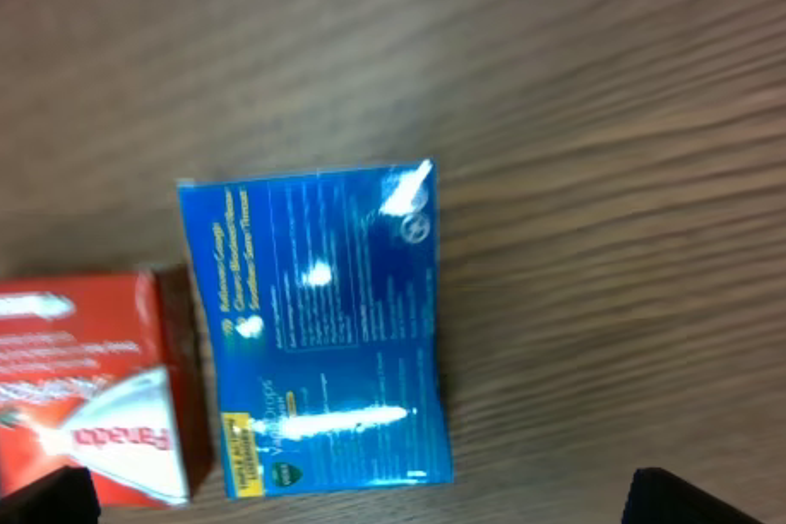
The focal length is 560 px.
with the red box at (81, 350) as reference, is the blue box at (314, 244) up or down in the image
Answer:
up
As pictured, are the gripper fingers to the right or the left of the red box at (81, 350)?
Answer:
right
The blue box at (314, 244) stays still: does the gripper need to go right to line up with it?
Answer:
no
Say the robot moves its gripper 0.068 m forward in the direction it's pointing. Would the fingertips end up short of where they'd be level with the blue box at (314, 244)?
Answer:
yes
